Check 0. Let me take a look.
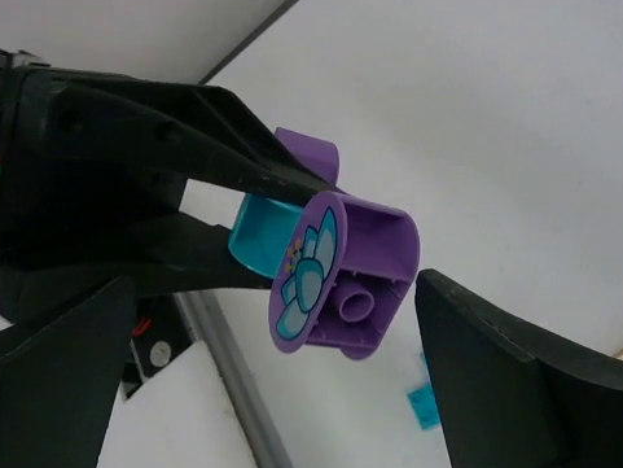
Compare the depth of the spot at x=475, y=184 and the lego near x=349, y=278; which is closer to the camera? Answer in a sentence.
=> The lego near x=349, y=278 is closer to the camera.
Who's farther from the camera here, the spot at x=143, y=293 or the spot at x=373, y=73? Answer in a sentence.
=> The more distant is the spot at x=373, y=73.
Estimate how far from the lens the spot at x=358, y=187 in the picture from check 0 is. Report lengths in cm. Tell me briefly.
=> Depth: 56 centimeters.
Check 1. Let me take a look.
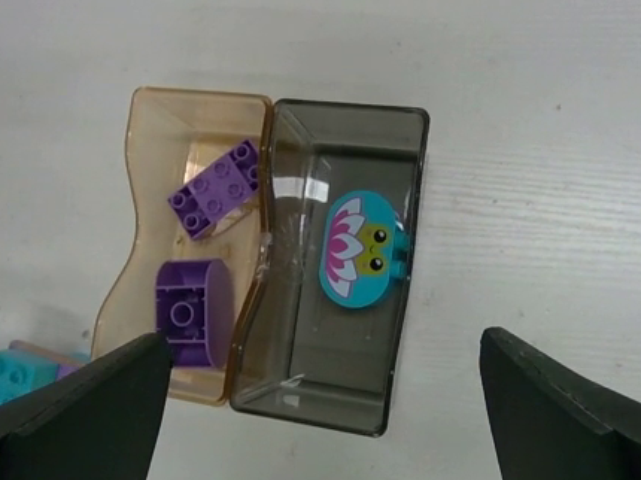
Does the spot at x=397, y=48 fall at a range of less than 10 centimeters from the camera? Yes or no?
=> No.
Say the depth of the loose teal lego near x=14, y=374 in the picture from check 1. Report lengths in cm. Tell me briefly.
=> Looks like 33 centimeters.
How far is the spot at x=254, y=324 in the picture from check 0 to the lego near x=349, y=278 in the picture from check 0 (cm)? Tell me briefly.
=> ~39 centimeters
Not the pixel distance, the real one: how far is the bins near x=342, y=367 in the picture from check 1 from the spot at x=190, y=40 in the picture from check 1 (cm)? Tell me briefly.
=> Looks like 23 centimeters.
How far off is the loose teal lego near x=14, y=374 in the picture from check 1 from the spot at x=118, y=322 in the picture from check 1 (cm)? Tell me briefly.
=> 7 centimeters or so.
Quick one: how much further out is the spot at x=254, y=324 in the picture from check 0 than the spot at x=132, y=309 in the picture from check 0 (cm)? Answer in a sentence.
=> The gap is 41 centimeters.
